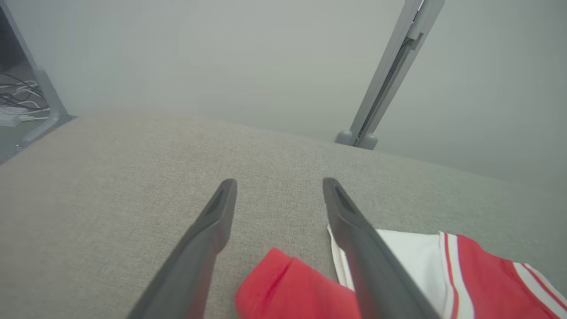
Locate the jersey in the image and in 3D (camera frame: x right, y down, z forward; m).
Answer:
(283, 288), at (0.000, 0.071, 0.130)

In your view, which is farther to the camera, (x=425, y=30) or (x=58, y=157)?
(x=425, y=30)

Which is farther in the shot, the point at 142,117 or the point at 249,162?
the point at 142,117

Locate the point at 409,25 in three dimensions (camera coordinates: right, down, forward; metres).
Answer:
(0.265, -0.305, 0.440)

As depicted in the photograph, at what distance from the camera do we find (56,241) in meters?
0.171

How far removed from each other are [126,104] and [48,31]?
26.1 cm

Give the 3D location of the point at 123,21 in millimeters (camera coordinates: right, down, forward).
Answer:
(-392, -366, 506)

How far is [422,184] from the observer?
0.302 meters

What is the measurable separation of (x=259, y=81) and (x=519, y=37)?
579 millimetres

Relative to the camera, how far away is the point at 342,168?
29.4 centimetres

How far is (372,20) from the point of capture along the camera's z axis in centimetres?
43.9

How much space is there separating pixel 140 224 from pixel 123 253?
0.089 ft

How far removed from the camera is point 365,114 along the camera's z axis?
1.933 ft

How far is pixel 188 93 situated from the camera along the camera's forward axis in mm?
617

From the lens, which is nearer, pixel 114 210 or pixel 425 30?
pixel 114 210

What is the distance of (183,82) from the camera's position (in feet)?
1.957

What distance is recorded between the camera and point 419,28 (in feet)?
1.451

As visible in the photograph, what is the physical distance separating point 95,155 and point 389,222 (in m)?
0.344
